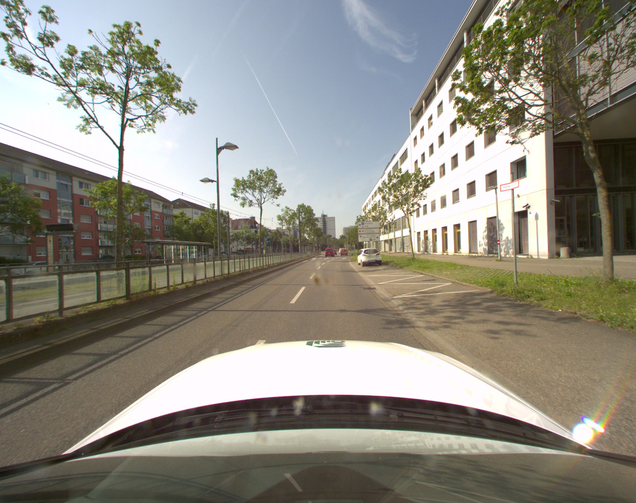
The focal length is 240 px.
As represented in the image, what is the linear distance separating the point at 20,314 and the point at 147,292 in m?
2.15

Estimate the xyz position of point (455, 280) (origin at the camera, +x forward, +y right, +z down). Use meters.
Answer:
(9.23, 5.17, 1.16)

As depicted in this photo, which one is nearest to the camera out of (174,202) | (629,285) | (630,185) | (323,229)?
(629,285)

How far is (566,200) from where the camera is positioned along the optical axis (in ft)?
49.1

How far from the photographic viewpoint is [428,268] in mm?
13868

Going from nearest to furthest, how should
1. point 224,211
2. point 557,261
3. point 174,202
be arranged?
1. point 557,261
2. point 224,211
3. point 174,202

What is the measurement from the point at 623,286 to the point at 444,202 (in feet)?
77.6

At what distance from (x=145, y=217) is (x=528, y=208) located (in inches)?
2561

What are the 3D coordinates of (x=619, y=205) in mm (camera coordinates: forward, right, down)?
(14677, 18337, -2687)

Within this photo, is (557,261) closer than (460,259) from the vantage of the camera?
Yes

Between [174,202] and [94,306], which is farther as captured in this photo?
[174,202]

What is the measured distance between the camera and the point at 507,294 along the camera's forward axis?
6418 millimetres

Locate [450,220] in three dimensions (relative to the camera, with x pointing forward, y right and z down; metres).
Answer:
(25.34, 13.68, -3.07)

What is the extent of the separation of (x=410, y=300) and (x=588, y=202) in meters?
16.7

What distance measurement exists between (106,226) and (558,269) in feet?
190

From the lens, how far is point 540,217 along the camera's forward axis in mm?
14406

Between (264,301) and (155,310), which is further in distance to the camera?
(264,301)

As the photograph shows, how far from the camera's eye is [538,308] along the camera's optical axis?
518 cm

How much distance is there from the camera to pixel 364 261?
65.3ft

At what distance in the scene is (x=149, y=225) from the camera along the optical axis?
174ft

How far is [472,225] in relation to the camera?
2199 cm

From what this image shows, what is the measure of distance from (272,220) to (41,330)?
117 feet

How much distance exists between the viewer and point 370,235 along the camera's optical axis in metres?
30.2
